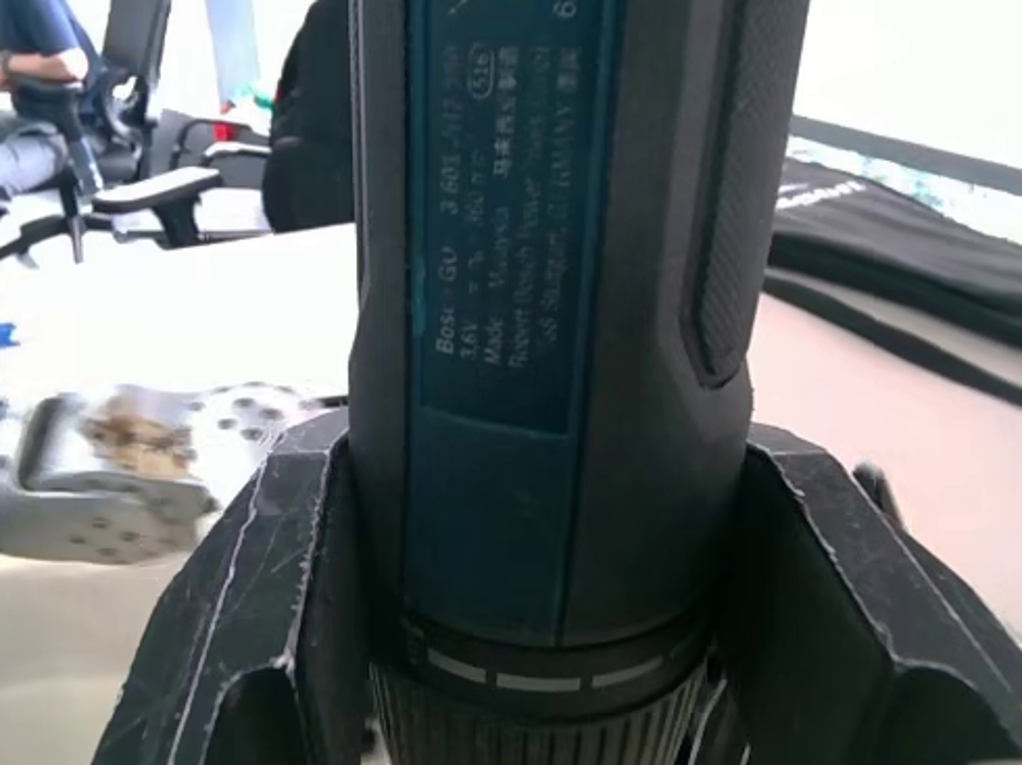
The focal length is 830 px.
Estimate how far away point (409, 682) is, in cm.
7.9
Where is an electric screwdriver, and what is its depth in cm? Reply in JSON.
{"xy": [582, 13], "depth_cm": 5.6}
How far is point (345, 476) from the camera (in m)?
0.08
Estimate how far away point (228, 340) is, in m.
0.56
